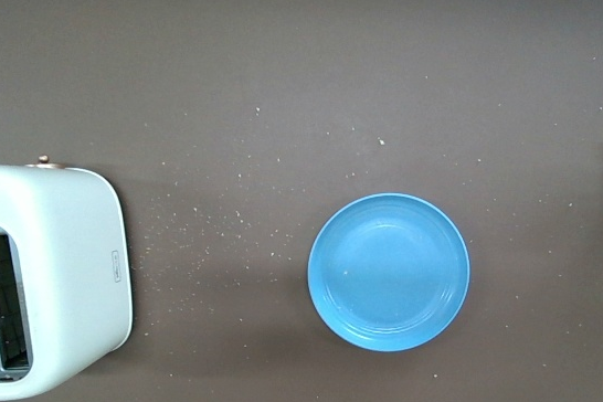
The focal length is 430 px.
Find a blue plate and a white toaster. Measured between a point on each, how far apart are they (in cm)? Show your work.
Blue plate: pixel (388, 264), depth ≈ 54.0 cm
White toaster: pixel (54, 283), depth ≈ 39.4 cm
Difference across the image ≈ 32.8 cm
Depth difference = 54.0 − 39.4 = 14.6 cm
Distance = √(difference across the image² + depth difference²) = √(32.8² + 14.6²) = 35.9 cm
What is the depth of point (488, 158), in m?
0.526
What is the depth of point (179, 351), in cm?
56.6
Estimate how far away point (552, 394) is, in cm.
57.8
